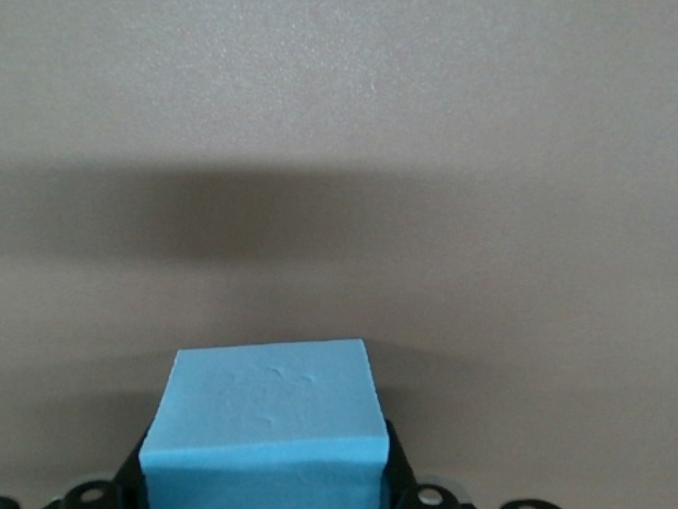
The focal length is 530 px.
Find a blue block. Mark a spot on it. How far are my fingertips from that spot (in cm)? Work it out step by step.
Where the fingertips would meet: at (272, 444), depth ≈ 16.4 cm
Blue block: at (264, 450), depth ≈ 12.2 cm
Forward = object depth - fingertip depth = 12.2 - 16.4 = -4.2 cm
Right of the fingertips ≈ 0.1 cm
Down from the fingertips ≈ -1.5 cm
Straight-line distance = √(forward² + right² + down²) = √((-4.2)² + 0.1² + (-1.5)²) = 4.5 cm
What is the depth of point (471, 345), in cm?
17.8
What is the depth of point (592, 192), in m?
0.168
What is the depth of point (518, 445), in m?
0.188
